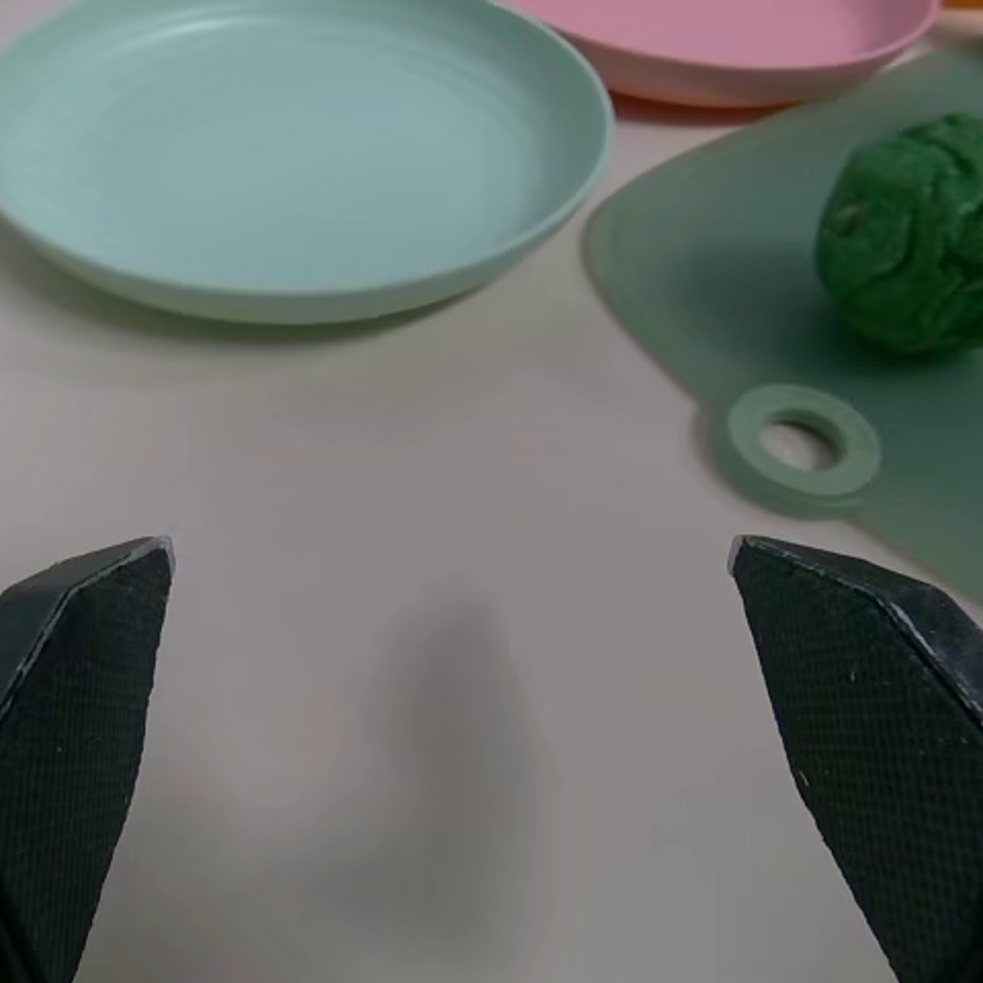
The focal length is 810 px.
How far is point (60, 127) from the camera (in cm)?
25.7
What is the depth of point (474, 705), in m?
0.15
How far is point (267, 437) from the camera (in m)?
0.19
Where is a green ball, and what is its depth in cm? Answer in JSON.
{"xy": [926, 232], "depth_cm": 17.5}
